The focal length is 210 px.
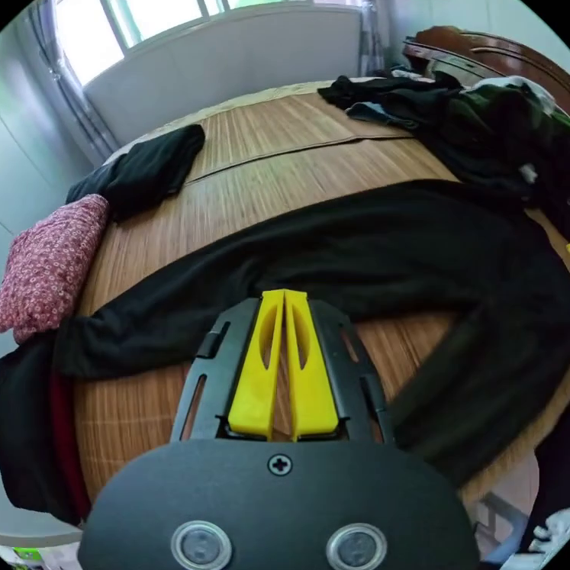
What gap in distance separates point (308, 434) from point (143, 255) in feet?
1.676

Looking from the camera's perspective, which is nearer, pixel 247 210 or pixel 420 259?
pixel 420 259

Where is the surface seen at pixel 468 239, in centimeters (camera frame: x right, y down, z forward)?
(32.7, -8.5, 29.9)

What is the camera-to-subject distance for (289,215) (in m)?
0.386

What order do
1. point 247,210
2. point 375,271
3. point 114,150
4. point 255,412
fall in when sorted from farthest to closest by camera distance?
point 114,150
point 247,210
point 375,271
point 255,412

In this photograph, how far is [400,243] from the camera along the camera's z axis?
31.9 cm

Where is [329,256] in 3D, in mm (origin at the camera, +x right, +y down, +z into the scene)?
(68, -45, 328)

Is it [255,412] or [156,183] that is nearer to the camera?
[255,412]

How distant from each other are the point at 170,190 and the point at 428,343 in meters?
0.670

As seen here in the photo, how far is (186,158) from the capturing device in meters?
0.572

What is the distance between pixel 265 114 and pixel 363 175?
605mm

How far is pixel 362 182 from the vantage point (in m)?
0.436

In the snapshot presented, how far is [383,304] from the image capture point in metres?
0.277

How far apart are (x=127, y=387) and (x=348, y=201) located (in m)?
0.523

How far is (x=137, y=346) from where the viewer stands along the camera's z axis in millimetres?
301

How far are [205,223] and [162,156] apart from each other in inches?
12.42

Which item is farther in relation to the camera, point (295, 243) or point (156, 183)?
point (156, 183)

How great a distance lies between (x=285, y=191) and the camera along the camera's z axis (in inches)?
17.61

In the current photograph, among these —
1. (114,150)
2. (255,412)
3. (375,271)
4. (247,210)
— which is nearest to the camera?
(255,412)

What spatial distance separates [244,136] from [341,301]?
2.238 feet

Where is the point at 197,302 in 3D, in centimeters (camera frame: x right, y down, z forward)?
(-13.9, 2.7, 32.4)

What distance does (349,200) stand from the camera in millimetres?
388

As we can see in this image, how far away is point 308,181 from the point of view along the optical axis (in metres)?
0.455
